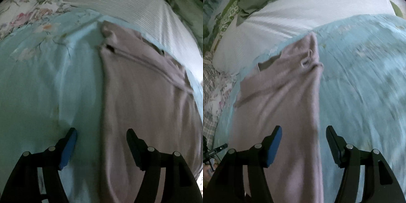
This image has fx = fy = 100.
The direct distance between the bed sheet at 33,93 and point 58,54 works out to 10.7 centimetres.
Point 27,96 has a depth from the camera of 12.1 centimetres.
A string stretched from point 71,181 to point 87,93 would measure 13.8 centimetres.
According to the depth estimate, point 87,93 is 15.9 centimetres from the camera.
